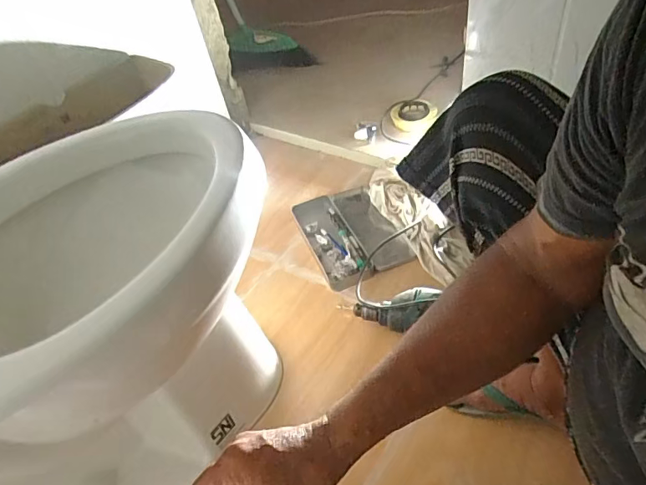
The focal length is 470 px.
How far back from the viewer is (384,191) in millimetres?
1057

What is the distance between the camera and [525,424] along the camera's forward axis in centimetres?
67.0

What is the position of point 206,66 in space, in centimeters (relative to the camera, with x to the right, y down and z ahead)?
(-30.5, -46.3, 125.8)

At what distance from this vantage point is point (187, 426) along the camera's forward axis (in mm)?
722

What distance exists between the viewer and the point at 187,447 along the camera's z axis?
0.723 metres

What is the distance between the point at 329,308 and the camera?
885 mm

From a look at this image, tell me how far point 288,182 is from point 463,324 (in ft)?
2.741

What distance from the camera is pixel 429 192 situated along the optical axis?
0.574m

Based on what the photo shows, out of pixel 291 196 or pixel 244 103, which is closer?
pixel 291 196

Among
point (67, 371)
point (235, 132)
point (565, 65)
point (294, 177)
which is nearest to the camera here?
point (67, 371)

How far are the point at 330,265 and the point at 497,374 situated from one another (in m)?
0.559

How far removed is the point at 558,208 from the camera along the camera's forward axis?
0.315 m

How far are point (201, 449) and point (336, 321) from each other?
11.88 inches

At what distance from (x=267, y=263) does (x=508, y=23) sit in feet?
2.059

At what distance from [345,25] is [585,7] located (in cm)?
146.5

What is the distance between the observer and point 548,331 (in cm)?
40.2

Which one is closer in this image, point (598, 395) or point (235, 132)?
point (598, 395)

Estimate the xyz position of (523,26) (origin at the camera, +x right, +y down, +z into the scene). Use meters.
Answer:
(0.291, -0.314, 0.656)

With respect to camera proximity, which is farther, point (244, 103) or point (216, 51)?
point (244, 103)

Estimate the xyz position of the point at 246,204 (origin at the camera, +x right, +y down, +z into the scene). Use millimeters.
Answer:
(-84, -43, 531)

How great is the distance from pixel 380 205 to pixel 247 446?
28.48 inches

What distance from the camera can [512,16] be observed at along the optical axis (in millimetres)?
654

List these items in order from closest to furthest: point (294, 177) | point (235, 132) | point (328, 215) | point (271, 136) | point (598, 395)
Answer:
point (598, 395), point (235, 132), point (328, 215), point (294, 177), point (271, 136)
